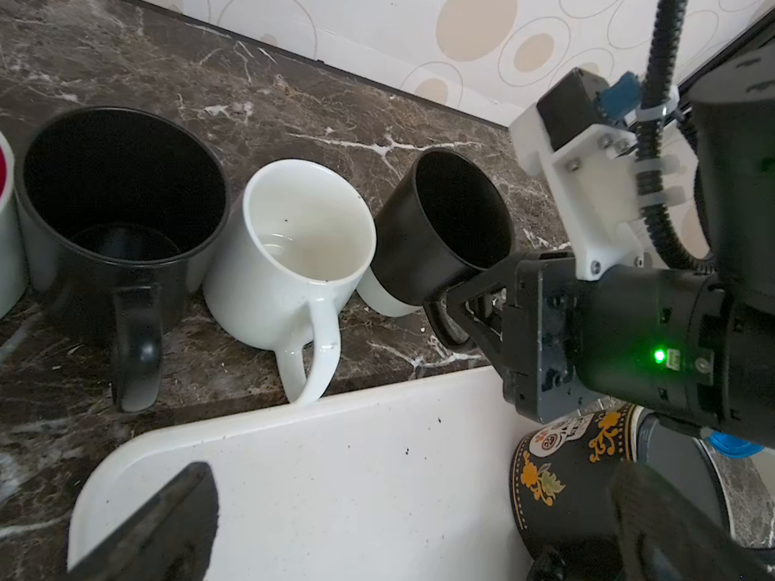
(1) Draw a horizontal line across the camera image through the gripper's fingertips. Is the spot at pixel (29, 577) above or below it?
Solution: Below
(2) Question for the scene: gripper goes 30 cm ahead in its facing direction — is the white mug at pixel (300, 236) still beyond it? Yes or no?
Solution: No
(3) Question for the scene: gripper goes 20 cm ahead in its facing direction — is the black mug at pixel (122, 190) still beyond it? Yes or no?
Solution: No
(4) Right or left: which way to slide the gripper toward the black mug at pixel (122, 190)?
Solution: Left
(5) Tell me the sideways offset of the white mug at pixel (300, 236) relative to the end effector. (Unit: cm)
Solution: Left: 8.5 cm
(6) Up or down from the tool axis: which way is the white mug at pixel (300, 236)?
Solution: Down
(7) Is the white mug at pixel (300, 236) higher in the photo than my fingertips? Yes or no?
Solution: Yes
